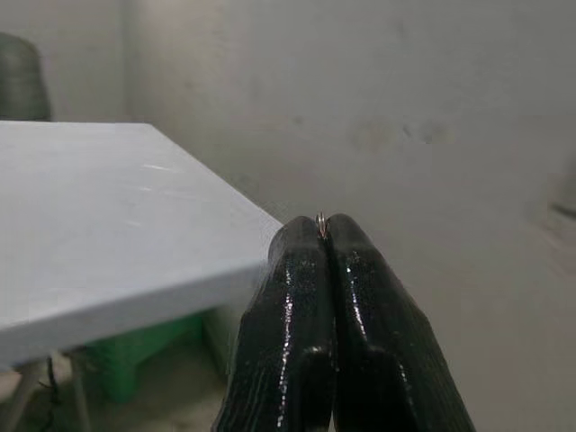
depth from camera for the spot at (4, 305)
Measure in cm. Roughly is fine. about 29 cm
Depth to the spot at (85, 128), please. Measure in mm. about 903 mm
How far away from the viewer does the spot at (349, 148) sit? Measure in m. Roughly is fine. about 0.53 m
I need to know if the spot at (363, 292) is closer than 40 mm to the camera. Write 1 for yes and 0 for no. 0
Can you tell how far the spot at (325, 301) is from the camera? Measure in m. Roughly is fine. about 0.06 m
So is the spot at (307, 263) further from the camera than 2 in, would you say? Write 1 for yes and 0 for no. 1
